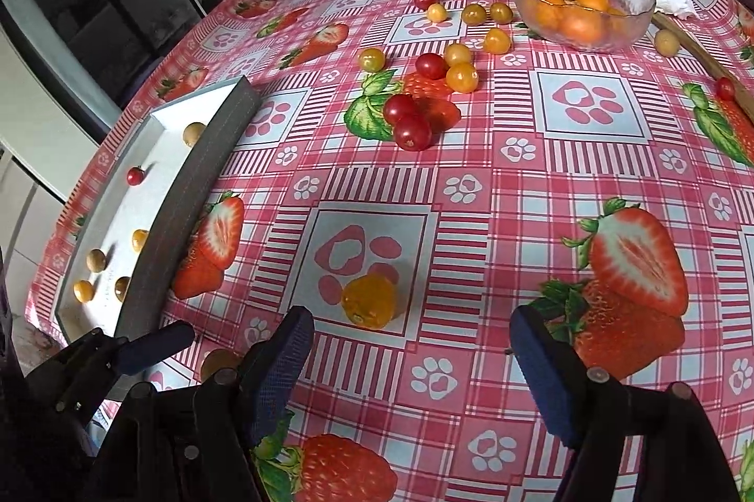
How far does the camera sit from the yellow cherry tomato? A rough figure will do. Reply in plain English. The range from the camera to the yellow cherry tomato is 0.13 m.
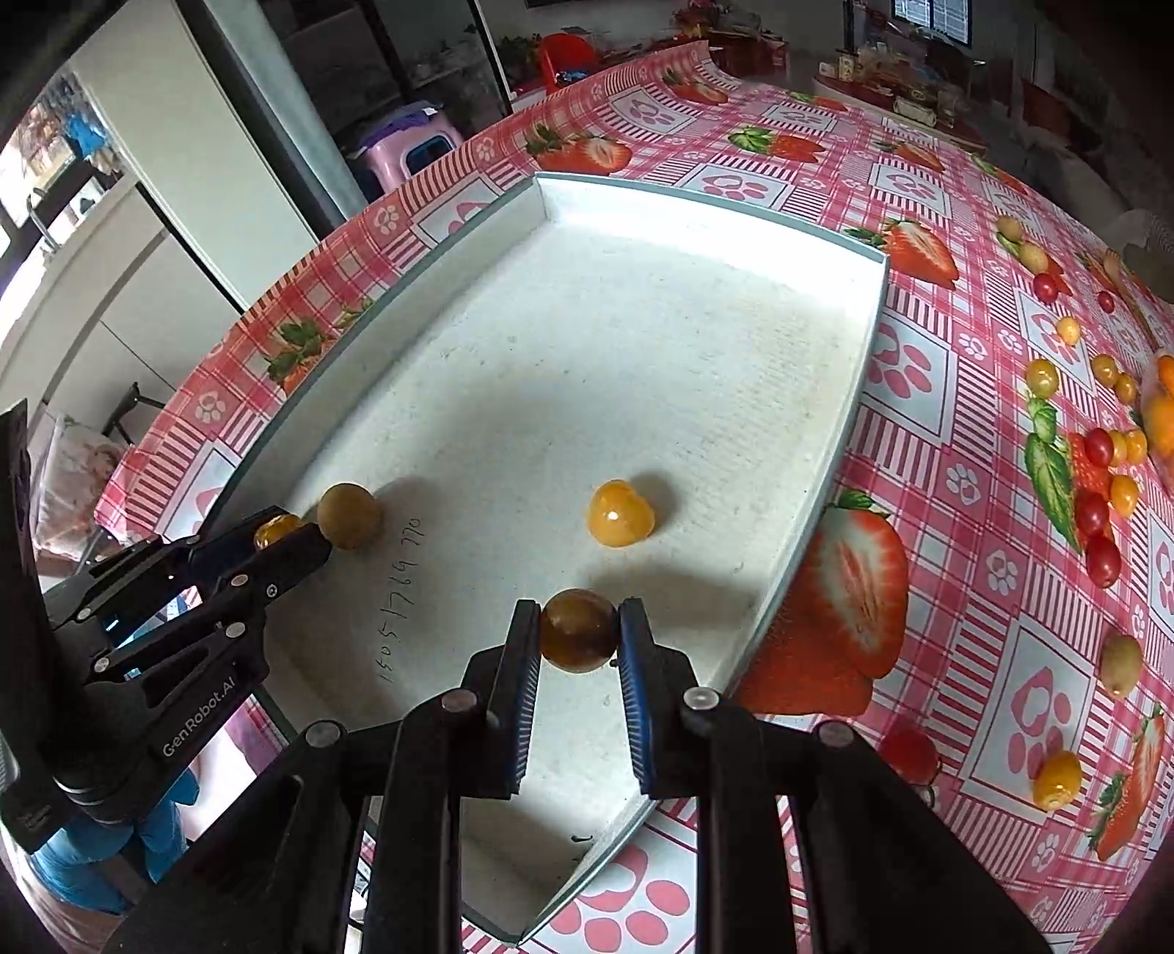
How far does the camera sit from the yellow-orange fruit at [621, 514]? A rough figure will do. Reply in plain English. The range from the camera to the yellow-orange fruit at [621, 514] is 0.14 m.
